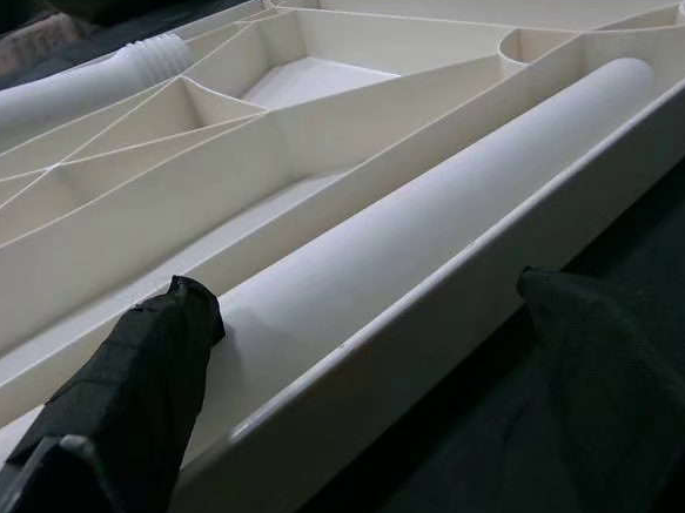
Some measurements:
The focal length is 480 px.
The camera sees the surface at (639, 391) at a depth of 0.064 m.
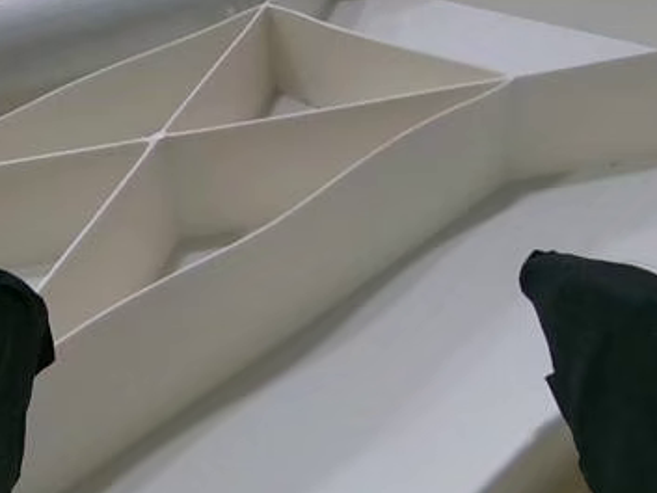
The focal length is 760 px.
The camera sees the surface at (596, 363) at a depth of 0.089 m.
